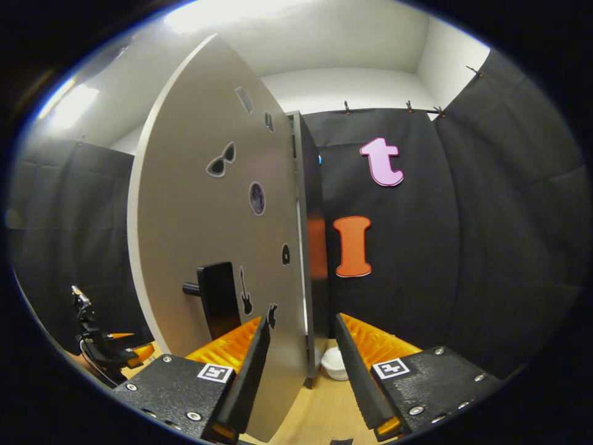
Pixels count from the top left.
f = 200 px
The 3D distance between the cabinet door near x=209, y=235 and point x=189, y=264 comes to 34 millimetres.
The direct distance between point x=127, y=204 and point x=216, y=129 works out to 115 millimetres.
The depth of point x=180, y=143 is 115 millimetres.
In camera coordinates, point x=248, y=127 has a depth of 216 millimetres.
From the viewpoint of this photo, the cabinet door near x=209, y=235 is 146 millimetres away.
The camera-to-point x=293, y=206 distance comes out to 365 millimetres.
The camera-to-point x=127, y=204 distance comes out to 85 millimetres.
